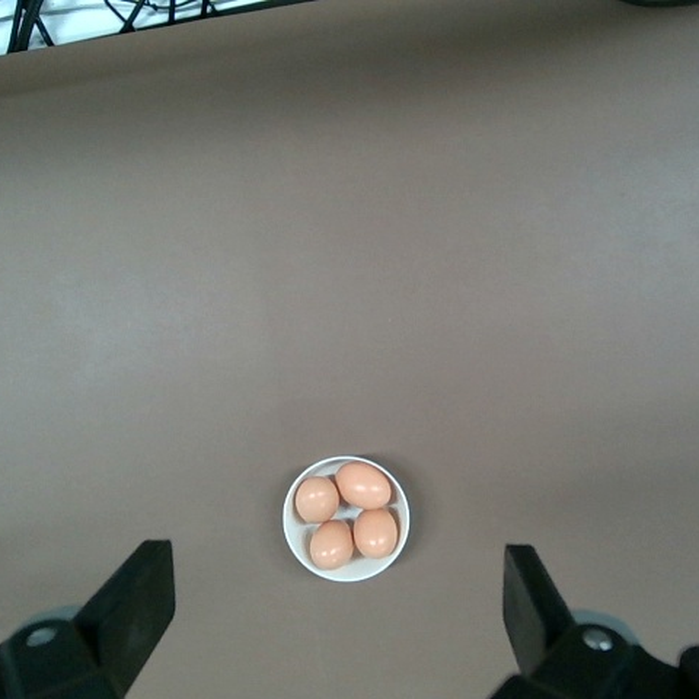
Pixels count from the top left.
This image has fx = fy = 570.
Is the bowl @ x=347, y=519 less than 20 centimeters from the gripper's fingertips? No
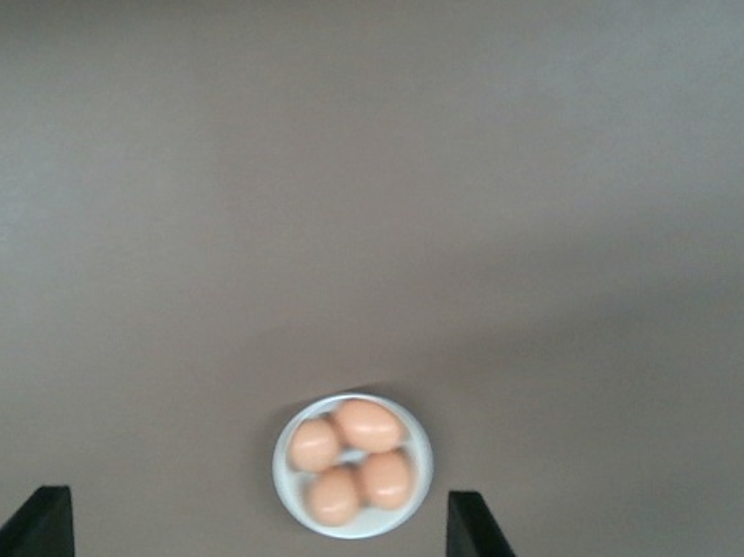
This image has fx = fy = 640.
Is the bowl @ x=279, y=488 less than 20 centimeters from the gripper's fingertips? No
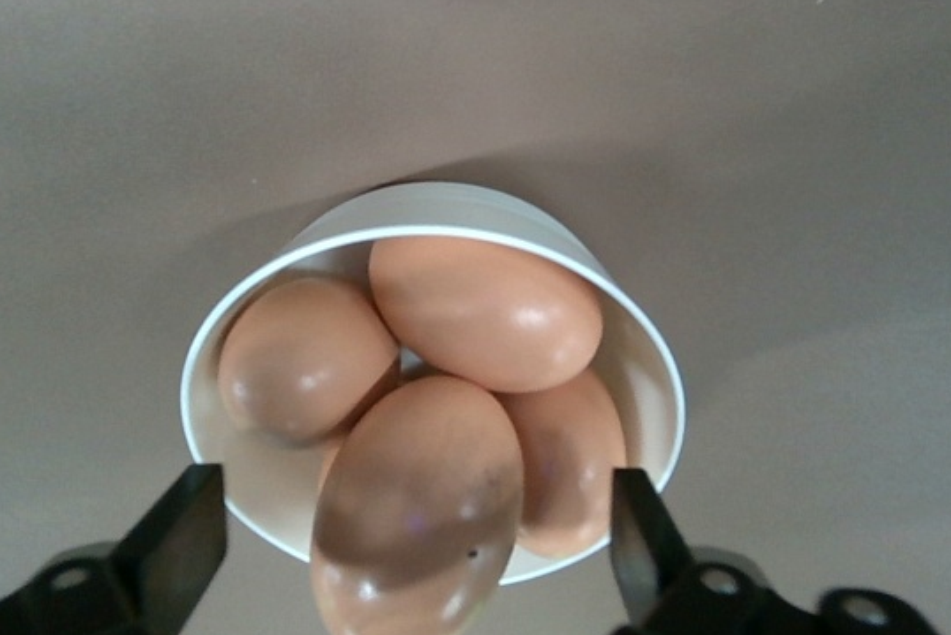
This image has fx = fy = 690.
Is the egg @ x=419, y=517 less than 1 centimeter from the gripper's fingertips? No
